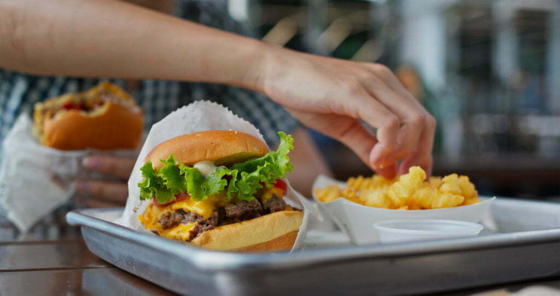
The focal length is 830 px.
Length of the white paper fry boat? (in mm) 142 mm
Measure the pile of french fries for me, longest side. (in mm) 140 mm
